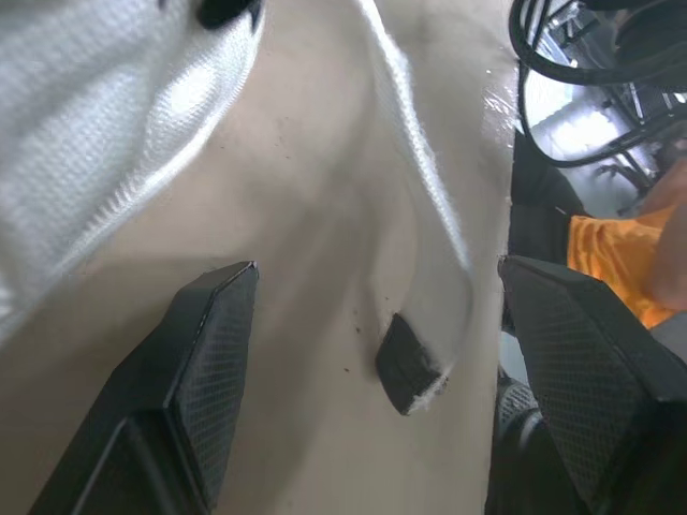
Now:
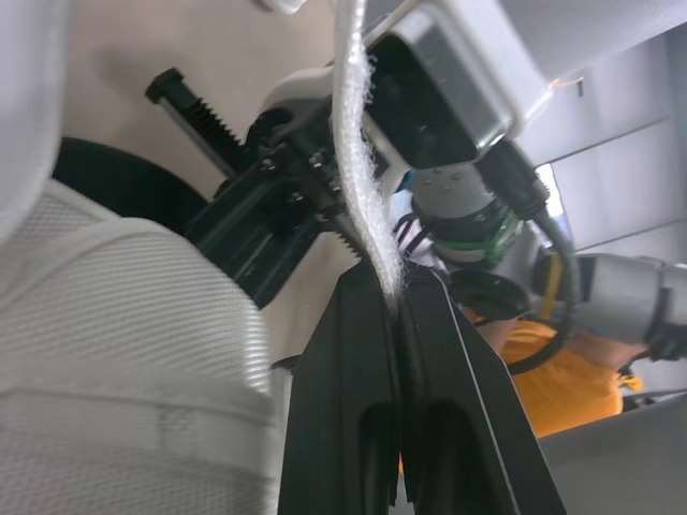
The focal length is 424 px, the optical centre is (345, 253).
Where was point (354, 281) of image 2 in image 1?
on the gripper
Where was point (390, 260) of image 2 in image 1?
moved
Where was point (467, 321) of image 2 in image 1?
on the gripper
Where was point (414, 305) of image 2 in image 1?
on the gripper
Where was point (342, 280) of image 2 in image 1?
on the gripper
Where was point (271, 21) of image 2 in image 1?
out of view
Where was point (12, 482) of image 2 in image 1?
out of view
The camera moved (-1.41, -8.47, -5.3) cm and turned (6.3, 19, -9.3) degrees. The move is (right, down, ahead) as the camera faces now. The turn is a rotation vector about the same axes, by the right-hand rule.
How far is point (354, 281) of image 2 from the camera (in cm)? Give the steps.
In image 1: it moves with the camera, so can't triangulate
Depth by eye ≈ 7.6 cm
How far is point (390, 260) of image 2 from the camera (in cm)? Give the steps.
In image 1: it moved, so can't triangulate
Depth by eye ≈ 7.7 cm
